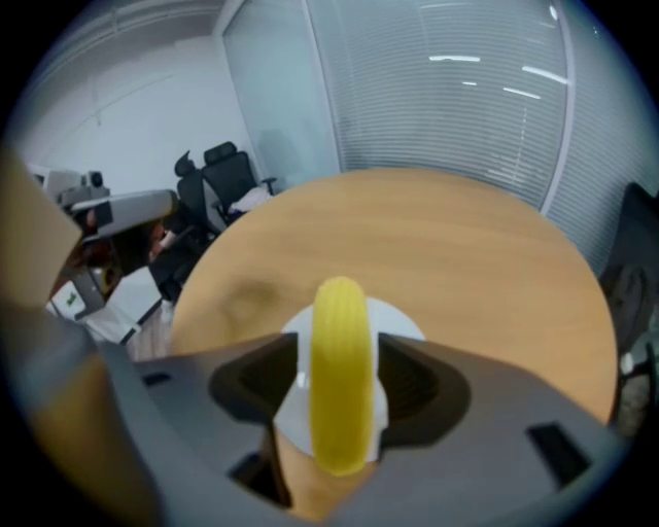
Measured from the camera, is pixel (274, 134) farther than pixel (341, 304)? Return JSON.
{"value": true}
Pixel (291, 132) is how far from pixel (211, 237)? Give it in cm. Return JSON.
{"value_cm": 107.6}
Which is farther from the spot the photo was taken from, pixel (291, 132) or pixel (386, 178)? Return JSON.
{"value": "pixel (291, 132)"}
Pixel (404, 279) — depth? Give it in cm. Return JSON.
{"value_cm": 18.8}
